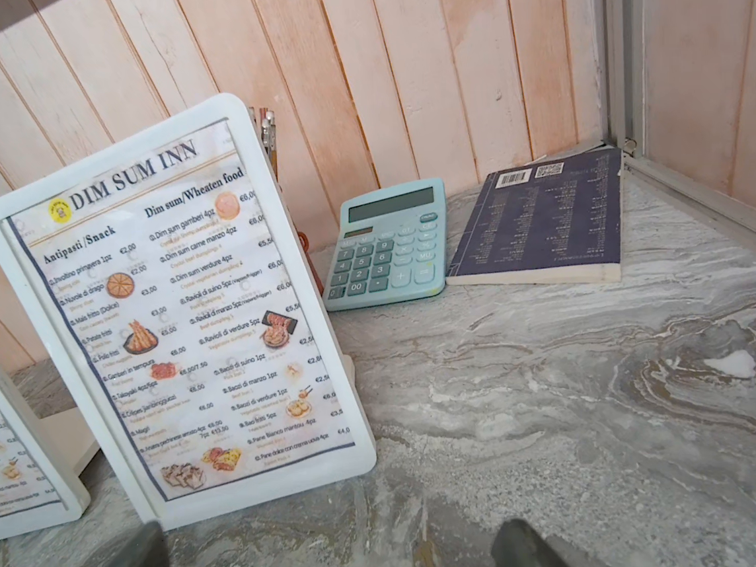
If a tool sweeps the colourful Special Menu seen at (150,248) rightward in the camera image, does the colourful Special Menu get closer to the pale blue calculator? Yes
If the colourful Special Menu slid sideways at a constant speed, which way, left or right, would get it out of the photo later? Right
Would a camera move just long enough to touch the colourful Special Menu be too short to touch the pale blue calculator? Yes
